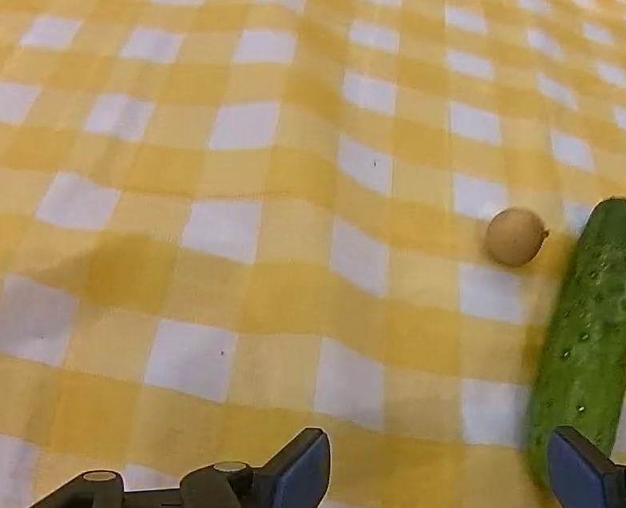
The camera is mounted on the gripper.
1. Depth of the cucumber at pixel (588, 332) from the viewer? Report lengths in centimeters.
Looks like 21.1 centimetres.
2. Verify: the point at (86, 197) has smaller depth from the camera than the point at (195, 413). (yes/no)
no
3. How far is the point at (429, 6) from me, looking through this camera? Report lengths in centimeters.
That's 37.8 centimetres.
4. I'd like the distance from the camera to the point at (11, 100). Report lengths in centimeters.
Depth: 25.9 centimetres.
